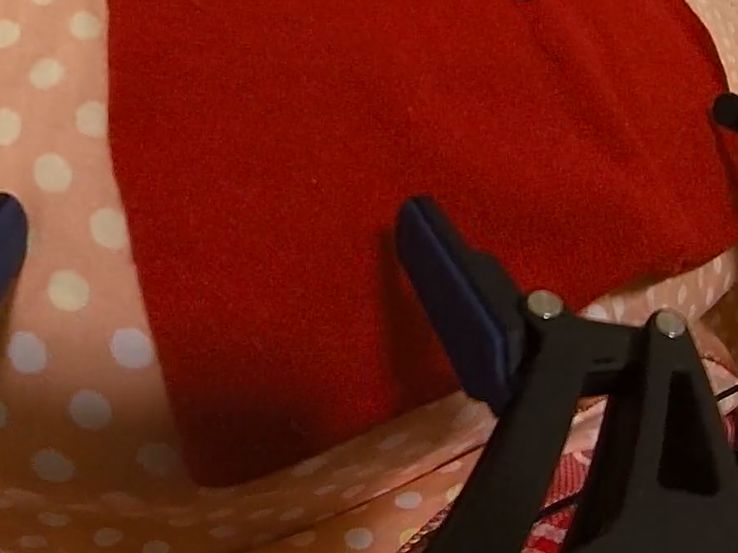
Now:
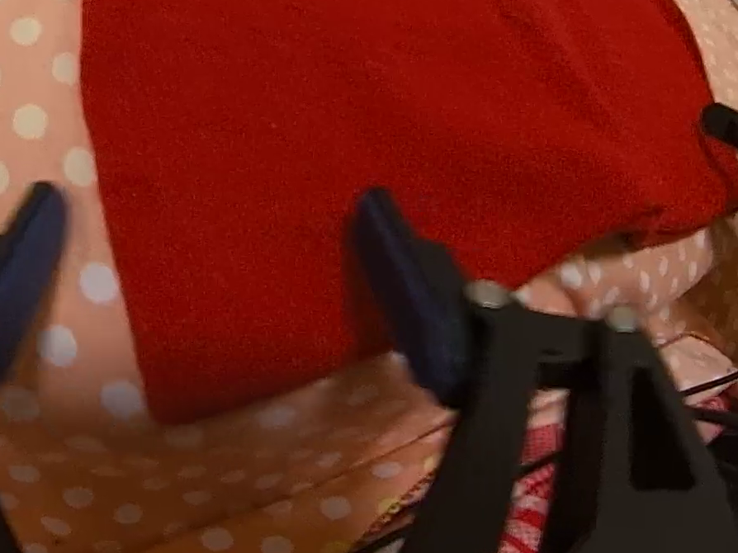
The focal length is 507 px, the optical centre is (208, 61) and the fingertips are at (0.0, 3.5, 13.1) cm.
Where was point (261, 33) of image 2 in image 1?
[292, 73]
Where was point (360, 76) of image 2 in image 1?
[389, 116]
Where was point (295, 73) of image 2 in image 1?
[327, 117]
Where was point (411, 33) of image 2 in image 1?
[448, 71]
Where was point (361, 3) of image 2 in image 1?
[397, 38]
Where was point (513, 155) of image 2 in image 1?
[543, 198]
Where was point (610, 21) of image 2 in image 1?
[638, 45]
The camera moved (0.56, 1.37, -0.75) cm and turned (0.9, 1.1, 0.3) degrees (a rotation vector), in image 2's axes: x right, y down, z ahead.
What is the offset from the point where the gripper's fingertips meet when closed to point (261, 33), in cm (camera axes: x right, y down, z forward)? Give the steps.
In image 1: (292, 73)
Lens distortion: small
Corrected for the turn = (292, 73) rotated by (-0.9, -1.1, -0.3) degrees = (282, 81)
Shift in y = 81 - 33 = 48 px
Pixels from centre = 81 - 61 = 20 px
Depth = (focal length × move down - pixels from centre × move ahead) / shift = (507 × 1.37 - 20 × (-0.75)) / 48 = (694.59 - (-15)) / 48 = 709.59 / 48 = 14.8 cm
Right of the camera = (x - centre x) × depth / focal length = (261 - 208) × 14.8 / 507 = 1.5 cm
Down from the camera = (y - centre y) × depth / focal length = (33 - 61) × 14.8 / 507 = -0.8 cm
From the fingertips = (right, down, depth) - fingertips = (1.5, -0.8, 14.8) - (0.0, 3.5, 13.1) = (1.5, -4.3, 1.7) cm
Would the fingertips close on that exact spot? no
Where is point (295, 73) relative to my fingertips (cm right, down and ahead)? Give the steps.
In image 1: (327, 117)
Lens distortion: small
Corrected for the turn = (327, 117) rotated by (-0.9, -1.1, -0.3) degrees = (317, 124)
Shift in y = 124 - 73 = 51 px
Pixels from centre = 124 - 61 = 63 px
Depth = (focal length × move down - pixels from centre × move ahead) / shift = (507 × 1.37 - 63 × (-0.75)) / 51 = (694.59 - (-47.25)) / 51 = 741.84 / 51 = 14.5 cm
Right of the camera = (x - centre x) × depth / focal length = (295 - 208) × 14.5 / 507 = 2.5 cm
Down from the camera = (y - centre y) × depth / focal length = (73 - 61) × 14.5 / 507 = 0.3 cm
From the fingertips = (right, down, depth) - fingertips = (2.5, 0.3, 14.5) - (0.0, 3.5, 13.1) = (2.5, -3.2, 1.4) cm
Would the fingertips close on that exact spot? no
